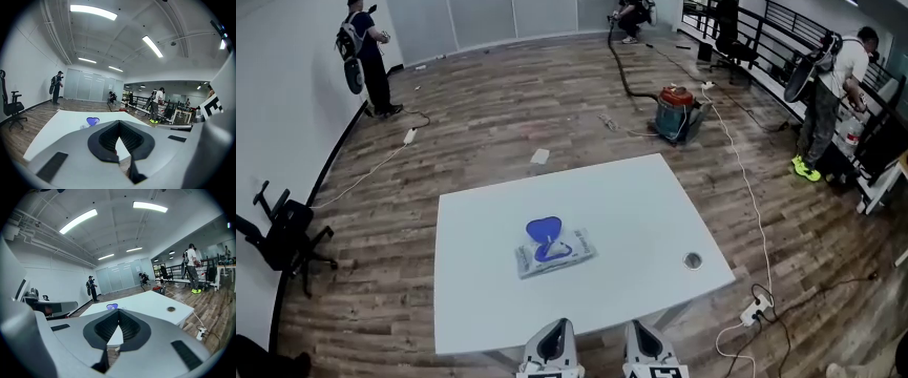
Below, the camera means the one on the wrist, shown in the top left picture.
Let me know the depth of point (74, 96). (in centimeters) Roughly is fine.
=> 376 centimeters
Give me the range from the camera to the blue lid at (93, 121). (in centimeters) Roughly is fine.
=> 39 centimeters
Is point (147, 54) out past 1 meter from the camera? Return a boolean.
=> True
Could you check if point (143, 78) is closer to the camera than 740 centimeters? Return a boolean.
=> True
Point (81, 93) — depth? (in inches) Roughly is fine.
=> 157 inches
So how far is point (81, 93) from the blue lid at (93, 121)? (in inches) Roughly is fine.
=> 179 inches
